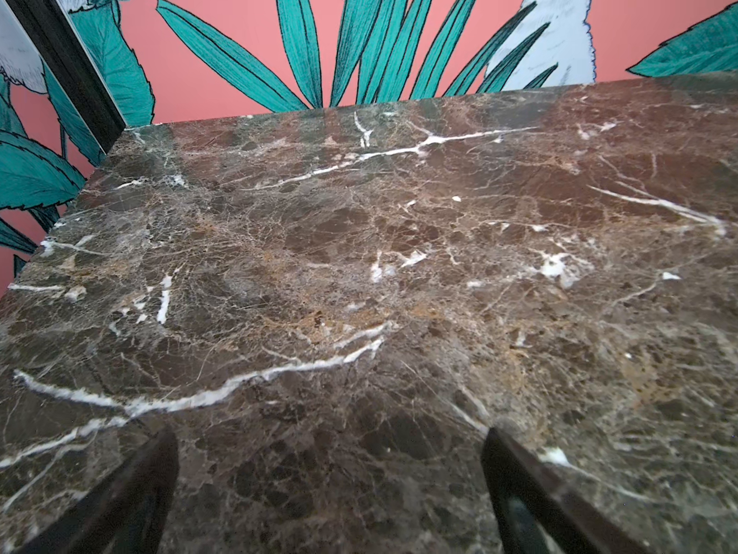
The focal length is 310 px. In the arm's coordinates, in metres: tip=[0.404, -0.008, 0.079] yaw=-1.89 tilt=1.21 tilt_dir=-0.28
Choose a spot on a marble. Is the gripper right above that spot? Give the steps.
Marble: at (334, 289)
Going straight down, the gripper lands at: (337, 488)
Offset right in the image: about 0.002 m
Offset up in the image: about 0.106 m
Image right, in the arm's axes = (cos(yaw), sin(yaw)) = (cos(-1.89), sin(-1.89)) = (-0.314, -0.949)
Image up, in the arm's axes = (-sin(yaw), cos(yaw)) = (0.949, -0.314)
Move = offset right * image right + offset up * image up = 0.002 * (-0.314, -0.949) + 0.106 * (0.949, -0.314) = (0.100, -0.035) m
Target = tip + move = (0.404, -0.008) + (0.100, -0.035) = (0.504, -0.043) m
Length of the move = sqrt(0.100^2 + (-0.035)^2) = 0.106 m
Lined up (within 0.02 m)? 0.106 >= 0.02, so no
